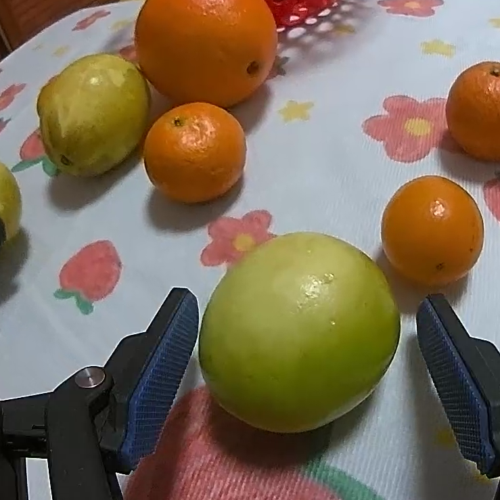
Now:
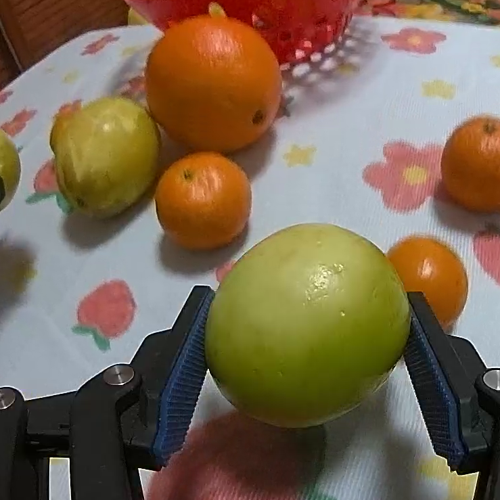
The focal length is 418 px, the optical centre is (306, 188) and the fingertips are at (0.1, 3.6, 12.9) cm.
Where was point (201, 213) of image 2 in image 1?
[193, 161]
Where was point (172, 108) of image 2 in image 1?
[163, 60]
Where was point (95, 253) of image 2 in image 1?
[81, 213]
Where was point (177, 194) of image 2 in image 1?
[167, 142]
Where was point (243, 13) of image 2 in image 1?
out of view
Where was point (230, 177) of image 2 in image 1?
[224, 125]
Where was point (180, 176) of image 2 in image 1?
[170, 123]
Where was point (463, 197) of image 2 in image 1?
[470, 144]
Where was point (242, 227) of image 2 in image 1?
[237, 178]
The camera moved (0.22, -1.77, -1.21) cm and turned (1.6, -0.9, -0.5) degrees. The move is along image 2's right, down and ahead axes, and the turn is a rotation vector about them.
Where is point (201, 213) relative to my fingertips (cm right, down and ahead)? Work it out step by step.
Same point in image 1: (193, 161)
Lens distortion: small
Without the rotation = (193, 161) rotated by (-1.6, 0.9, 0.5) degrees = (200, 172)
Disparity in y = 172 - 213 = -41 px
Pixels from centre = 172 - 188 = -16 px
Depth = (focal length * move down - pixels from centre * move ahead) / disparity = (418 * (-1.77) - (-16) * (-1.21)) / (-41) = (-739.86 - 19.36) / (-41) = -759.22 / (-41) = 18.5 cm
Right of the camera = (x - centre x) * depth / focal length = (201 - 306) * 18.5 / 418 = -4.6 cm
Down from the camera = (y - centre y) * depth / focal length = (213 - 188) * 18.5 / 418 = 1.1 cm
From the fingertips = (right, down, depth) - fingertips = (-4.6, 1.1, 18.5) - (0.1, 3.6, 12.9) = (-4.7, -2.5, 5.6) cm
Is that point where the fingertips would close? no
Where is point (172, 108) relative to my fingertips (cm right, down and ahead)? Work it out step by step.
Same point in image 1: (163, 60)
Lens distortion: too large to triangulate
Estimated depth ≈ 21.3 cm
Right of the camera ≈ -7.2 cm
Down from the camera ≈ -4.3 cm
From the fingertips = (right, down, depth) - fingertips = (-7.2, -4.3, 21.3) - (0.1, 3.6, 12.9) = (-7.3, -7.9, 8.4) cm
Is that point where the fingertips would close? no
